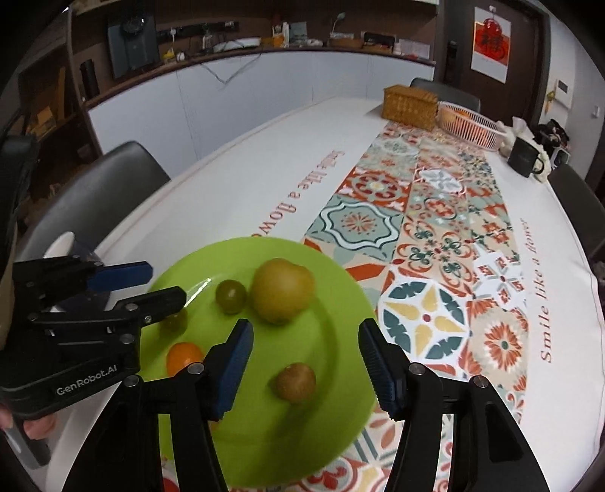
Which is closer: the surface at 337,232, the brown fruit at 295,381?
brown fruit at 295,381
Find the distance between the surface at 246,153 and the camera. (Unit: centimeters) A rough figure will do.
42
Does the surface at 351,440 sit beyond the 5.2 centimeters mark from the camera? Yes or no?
Yes
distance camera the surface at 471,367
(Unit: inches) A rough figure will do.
6
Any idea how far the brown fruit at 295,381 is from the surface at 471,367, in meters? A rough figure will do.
0.16
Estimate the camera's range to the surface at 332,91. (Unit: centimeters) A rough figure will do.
142
